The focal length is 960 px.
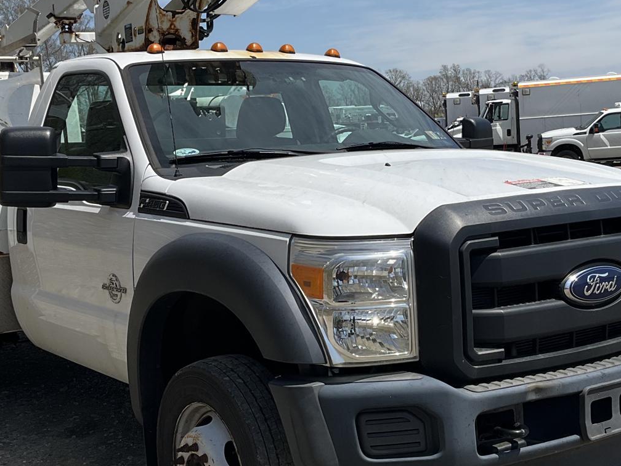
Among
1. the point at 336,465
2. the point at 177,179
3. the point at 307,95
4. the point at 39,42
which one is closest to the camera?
the point at 336,465

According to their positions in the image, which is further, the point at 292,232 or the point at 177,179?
the point at 177,179

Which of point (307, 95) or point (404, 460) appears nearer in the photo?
point (404, 460)

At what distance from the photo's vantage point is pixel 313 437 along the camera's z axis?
3.03m

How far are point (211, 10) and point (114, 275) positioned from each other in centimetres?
372

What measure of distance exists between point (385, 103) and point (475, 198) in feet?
6.22

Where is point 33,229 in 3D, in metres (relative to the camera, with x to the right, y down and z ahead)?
(-1.41, -0.02, 4.94)

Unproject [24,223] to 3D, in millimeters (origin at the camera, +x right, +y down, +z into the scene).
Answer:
(-1486, -51, 5048)

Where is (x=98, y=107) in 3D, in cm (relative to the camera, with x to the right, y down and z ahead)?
(-99, -59, 455)

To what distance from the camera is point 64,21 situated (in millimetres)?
8293

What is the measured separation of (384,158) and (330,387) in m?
1.37

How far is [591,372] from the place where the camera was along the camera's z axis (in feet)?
10.6

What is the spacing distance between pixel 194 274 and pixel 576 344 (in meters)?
1.37

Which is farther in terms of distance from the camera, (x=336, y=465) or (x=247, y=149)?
(x=247, y=149)

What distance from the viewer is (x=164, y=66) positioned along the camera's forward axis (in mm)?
4521

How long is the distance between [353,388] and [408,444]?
0.83ft

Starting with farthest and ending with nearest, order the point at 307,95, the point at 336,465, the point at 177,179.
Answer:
the point at 307,95
the point at 177,179
the point at 336,465

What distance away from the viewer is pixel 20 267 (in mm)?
5115

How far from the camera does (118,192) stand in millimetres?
4116

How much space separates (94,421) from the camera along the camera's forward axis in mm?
5740

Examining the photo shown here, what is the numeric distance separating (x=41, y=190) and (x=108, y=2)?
412 cm

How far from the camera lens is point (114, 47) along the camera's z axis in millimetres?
7610

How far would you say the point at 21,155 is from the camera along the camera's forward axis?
12.4 feet
